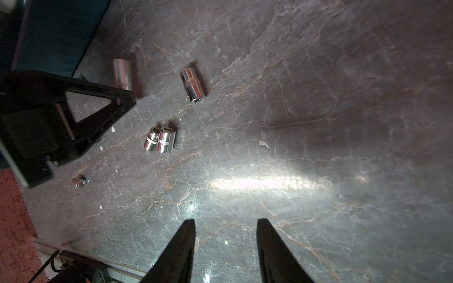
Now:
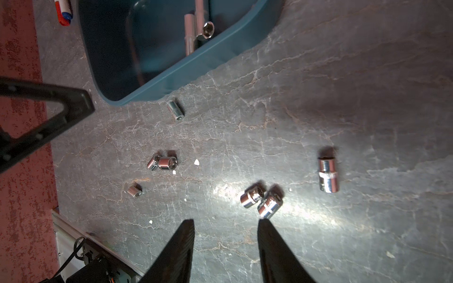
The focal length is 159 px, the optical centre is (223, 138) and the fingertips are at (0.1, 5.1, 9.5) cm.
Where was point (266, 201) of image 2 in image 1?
[159, 136]
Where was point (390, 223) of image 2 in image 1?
[252, 111]
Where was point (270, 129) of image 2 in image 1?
[149, 69]
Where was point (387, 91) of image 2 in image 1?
out of view
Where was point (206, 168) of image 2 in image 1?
[120, 131]
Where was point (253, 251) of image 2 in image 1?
[175, 194]
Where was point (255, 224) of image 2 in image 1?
[168, 166]
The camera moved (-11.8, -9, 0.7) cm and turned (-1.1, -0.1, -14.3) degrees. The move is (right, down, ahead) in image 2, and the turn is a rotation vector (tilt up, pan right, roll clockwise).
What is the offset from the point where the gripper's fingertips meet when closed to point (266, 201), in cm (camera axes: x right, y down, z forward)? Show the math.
Match in image 1: (159, 136)
Lens distortion: small
Without the rotation = (159, 136) rotated by (1.1, 0.1, 14.3) degrees = (162, 117)
Parallax in x = 162 - 266 = -104 px
Pixels from centre = 162 - 223 = -61 px
Depth = (focal length * move right - pixels from centre * move ahead) / parallax = (159 * (-11.8) - (-61) * 0.7) / (-104) = (-1876.2 - (-42.7)) / (-104) = -1833.5 / (-104) = 17.6 cm
Right of the camera ~ 4.8 cm
Down from the camera ~ 6.5 cm
From the fingertips = (right, down, depth) - fingertips = (4.8, 6.5, 17.6) - (0.1, 5.1, 9.5) = (4.7, 1.4, 8.1) cm
Between the fingers? no
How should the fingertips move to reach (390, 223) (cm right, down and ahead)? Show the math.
Match in image 1: (252, 111)
Lens distortion: small
Without the rotation = (252, 111) rotated by (1.1, 0.1, 14.3) degrees = (259, 116)
Parallax in x = 259 - 390 = -131 px
Pixels from centre = 259 - 223 = 36 px
Depth = (focal length * move right - pixels from centre * move ahead) / parallax = (159 * (-11.8) - 36 * 0.7) / (-131) = (-1876.2 - 25.2) / (-131) = -1901.4 / (-131) = 14.5 cm
Right of the camera ~ 15.3 cm
Down from the camera ~ 7.2 cm
From the fingertips = (right, down, depth) - fingertips = (15.3, 7.2, 14.5) - (0.1, 5.1, 9.5) = (15.2, 2.1, 5.0) cm
Between the fingers? no
